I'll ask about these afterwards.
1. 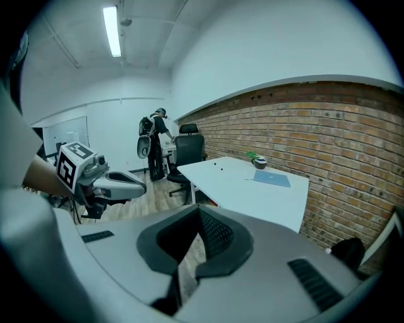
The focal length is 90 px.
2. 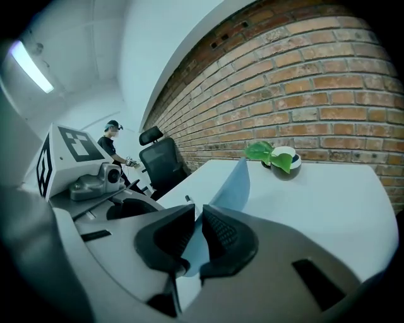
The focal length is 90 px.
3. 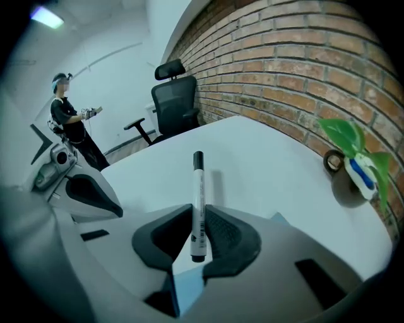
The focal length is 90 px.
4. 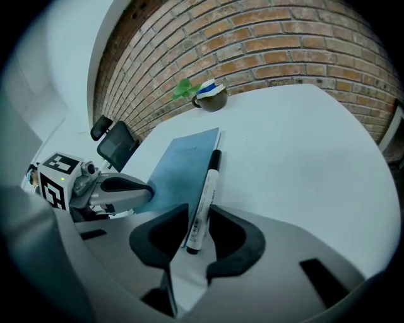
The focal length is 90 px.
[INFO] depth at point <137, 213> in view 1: 1.10 m
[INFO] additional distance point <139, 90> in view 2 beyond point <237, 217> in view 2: 0.84 m
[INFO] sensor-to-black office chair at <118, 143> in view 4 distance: 0.92 m
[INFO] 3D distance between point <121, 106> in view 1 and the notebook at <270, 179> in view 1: 3.27 m
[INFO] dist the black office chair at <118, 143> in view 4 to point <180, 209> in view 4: 1.28 m
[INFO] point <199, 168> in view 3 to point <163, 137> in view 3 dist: 1.02 m
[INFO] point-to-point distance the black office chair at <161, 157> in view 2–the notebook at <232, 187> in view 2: 1.15 m
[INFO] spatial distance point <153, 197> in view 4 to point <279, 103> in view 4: 0.35 m
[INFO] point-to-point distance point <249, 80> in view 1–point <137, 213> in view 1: 2.05 m
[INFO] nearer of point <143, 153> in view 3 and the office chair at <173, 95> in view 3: point <143, 153> in view 3
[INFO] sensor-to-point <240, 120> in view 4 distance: 0.20 m
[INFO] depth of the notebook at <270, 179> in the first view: 0.49 m
